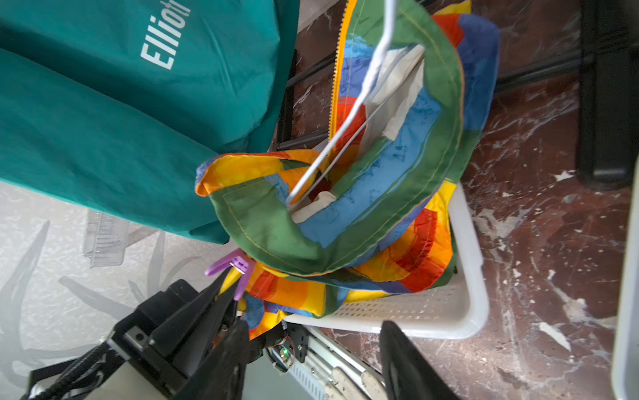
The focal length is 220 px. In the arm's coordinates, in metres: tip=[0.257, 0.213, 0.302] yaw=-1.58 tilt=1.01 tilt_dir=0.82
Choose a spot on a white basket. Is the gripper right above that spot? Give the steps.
White basket: at (447, 311)
Where the gripper would land: (489, 267)
Gap right in the image ≈ -0.024 m
Gap up in the image ≈ -0.039 m
Image right, in the arm's axes = (cos(yaw), sin(yaw)) = (cos(-1.58), sin(-1.58)) = (-0.009, -1.000)
Image up, in the arm's axes = (-sin(yaw), cos(yaw)) = (1.000, -0.009)
Move = gap right × image right + gap up × image up = -0.024 × (-0.009, -1.000) + (-0.039) × (1.000, -0.009) = (-0.039, 0.024) m
Goal = tip + move = (0.257, 0.213) + (-0.039, 0.024) = (0.218, 0.237) m
Length of the move = √((-0.039)² + 0.024²) = 0.046 m
Lined up (within 0.02 m)? 0.046 ≥ 0.02, so no
